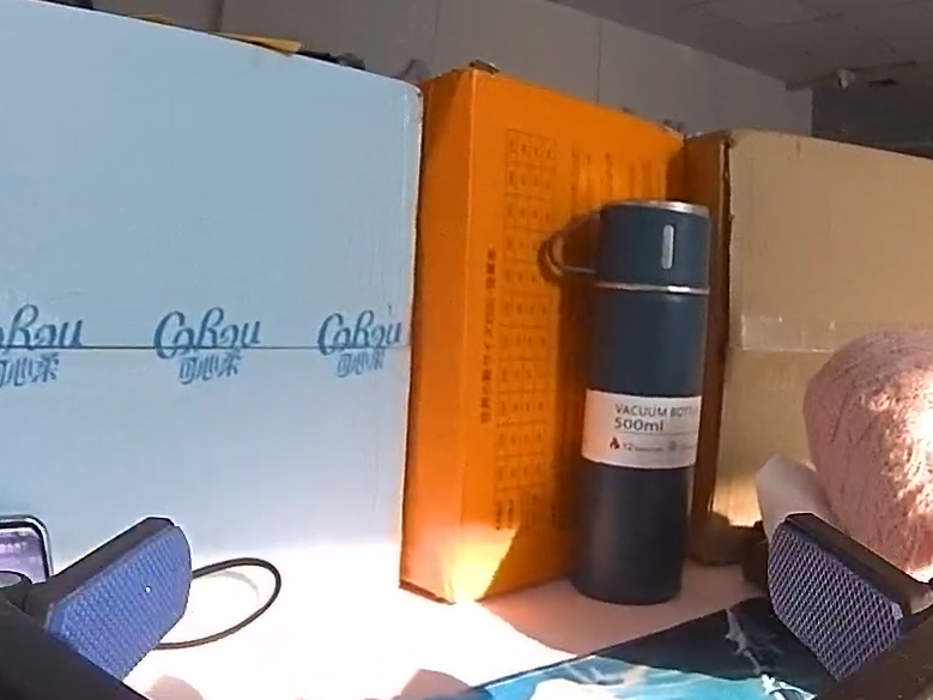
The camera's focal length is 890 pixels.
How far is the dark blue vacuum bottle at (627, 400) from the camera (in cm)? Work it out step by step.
Physical size ~ 6.3 cm
Edges: (585, 397), (700, 406)
Size in pixels = sqrt((700 - 585)**2 + (406 - 397)**2) = 115 px
Depth = focal length * physical size / size in pixels = 890 * 6.3 / 115 = 48.8 cm
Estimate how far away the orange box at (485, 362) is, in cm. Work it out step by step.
Physical size ~ 28.7 cm
Edges: (424, 590), (559, 93)
Size in pixels = sqrt((559 - 424)**2 + (590 - 93)**2) = 515 px
Depth = focal length * physical size / size in pixels = 890 * 28.7 / 515 = 49.6 cm
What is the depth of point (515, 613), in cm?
44.8
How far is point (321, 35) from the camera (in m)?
4.265
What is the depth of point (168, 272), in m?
0.358
